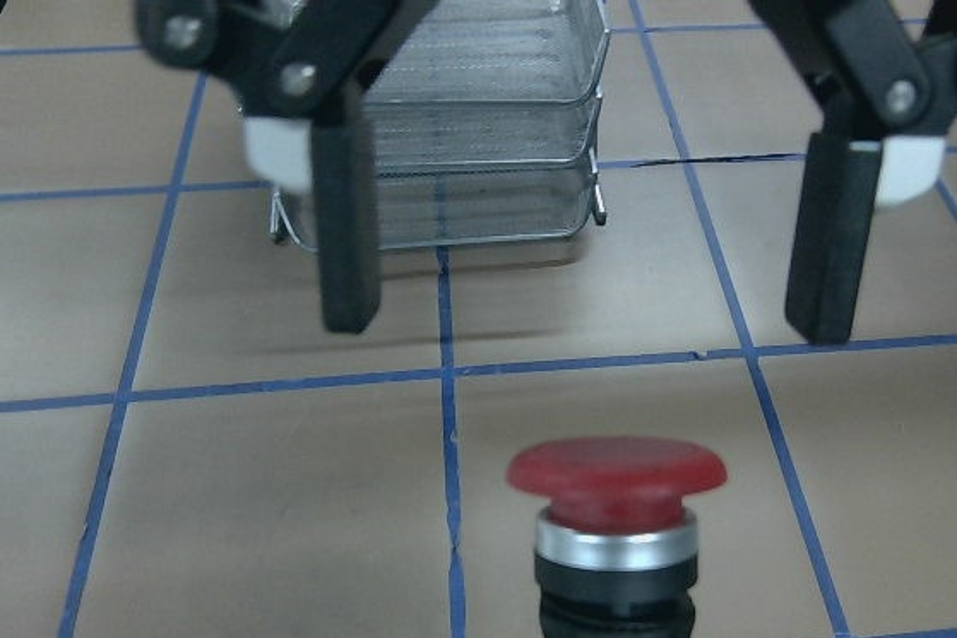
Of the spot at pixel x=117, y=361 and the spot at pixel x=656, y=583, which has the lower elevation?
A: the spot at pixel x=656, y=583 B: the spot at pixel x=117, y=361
B

